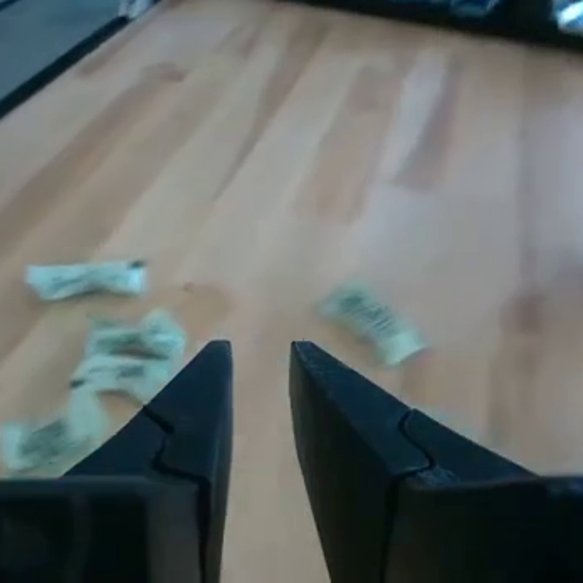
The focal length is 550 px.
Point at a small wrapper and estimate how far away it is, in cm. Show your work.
Location: (113, 278)
Edge pixels: (27, 283), (145, 277)
Size in the image = √((145 - 27)² + (283 - 277)²) = 118 px
True size ≈ 6.1 cm
Distance from the camera = focal length · true size / size in the image = 550 · 6.1 / 118 = 28.4 cm
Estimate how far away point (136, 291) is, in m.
0.289
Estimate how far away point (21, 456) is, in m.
0.223
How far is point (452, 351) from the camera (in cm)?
27.4
